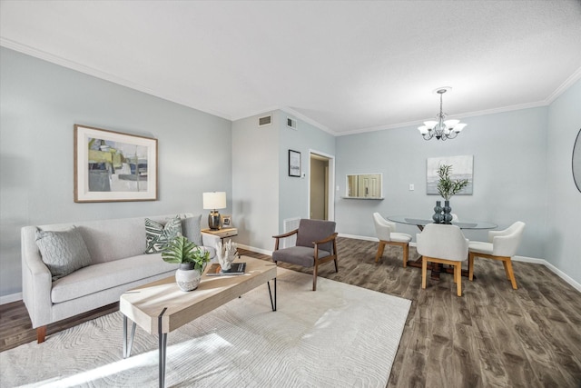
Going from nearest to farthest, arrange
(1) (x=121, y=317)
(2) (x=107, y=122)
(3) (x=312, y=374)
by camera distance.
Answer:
(3) (x=312, y=374), (1) (x=121, y=317), (2) (x=107, y=122)

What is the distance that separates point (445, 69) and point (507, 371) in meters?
2.97

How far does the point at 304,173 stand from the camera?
15.7 feet

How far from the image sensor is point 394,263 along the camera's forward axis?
146 inches

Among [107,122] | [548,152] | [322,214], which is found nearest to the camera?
[107,122]

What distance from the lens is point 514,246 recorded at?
2.73 m

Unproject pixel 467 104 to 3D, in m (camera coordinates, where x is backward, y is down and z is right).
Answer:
(-3.89, -1.50, 3.00)

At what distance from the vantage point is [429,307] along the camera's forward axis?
7.68 ft

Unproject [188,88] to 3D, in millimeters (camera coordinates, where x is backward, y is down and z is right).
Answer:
(-3404, -1556, -1509)

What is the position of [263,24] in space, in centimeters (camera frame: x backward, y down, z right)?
(-204, -151, -24)

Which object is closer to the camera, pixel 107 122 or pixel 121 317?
pixel 121 317

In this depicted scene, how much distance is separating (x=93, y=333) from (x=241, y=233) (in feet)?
9.29

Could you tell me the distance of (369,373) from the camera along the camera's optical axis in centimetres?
151

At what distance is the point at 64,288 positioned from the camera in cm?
184

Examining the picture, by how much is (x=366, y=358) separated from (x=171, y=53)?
3383 mm

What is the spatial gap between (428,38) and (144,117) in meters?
3.65

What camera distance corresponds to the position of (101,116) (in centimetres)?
294

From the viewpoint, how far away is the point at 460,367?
5.10 feet

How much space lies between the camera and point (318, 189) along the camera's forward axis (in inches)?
275

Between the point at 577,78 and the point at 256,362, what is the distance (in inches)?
188

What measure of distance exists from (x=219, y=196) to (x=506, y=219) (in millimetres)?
4954

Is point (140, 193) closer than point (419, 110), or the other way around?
point (140, 193)
